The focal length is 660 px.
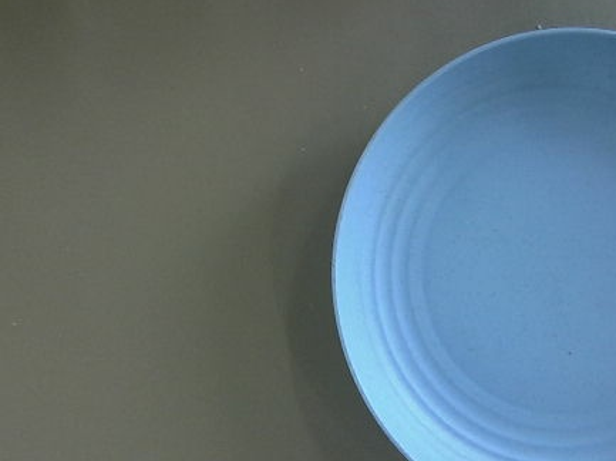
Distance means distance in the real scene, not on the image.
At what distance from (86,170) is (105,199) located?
0.056 ft

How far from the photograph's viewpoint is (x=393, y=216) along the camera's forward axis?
0.31 m

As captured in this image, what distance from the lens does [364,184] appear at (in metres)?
0.30

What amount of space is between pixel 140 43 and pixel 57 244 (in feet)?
0.34

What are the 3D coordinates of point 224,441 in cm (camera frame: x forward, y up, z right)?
(31.4, -9.9, -3.9)

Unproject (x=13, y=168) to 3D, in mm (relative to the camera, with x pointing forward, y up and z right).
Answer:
(316, 29, -140)

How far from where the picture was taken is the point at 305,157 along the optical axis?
12.65 inches

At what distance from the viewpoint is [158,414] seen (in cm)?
31.3

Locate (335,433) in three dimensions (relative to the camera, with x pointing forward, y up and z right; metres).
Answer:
(0.317, -0.096, 0.013)

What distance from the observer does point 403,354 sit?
0.31 m

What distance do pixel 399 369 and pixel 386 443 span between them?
0.04m

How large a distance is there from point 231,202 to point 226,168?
0.055 ft

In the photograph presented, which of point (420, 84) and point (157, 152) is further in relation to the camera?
point (157, 152)

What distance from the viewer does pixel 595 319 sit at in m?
0.32

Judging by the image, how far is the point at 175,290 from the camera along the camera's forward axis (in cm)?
31.6

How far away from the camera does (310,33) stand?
12.72 inches

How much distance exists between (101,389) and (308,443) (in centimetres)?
10.0

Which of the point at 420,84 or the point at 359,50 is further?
the point at 359,50

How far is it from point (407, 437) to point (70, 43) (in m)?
0.24

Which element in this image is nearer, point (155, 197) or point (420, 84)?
point (420, 84)

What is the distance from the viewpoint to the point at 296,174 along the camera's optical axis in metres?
0.32
